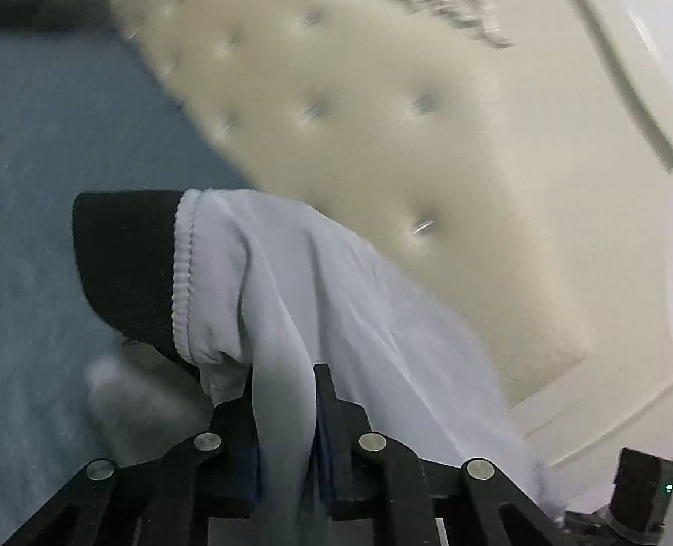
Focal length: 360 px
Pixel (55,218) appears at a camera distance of 0.26 m.
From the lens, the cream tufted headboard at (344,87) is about 0.41 m away.
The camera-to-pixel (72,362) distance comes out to 0.20 m.
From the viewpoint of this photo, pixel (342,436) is 0.08 m away.
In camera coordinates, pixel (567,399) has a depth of 0.37 m.
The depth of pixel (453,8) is 0.33 m.
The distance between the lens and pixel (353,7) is 0.37 m.
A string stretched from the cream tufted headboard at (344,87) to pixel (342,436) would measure 0.43 m.
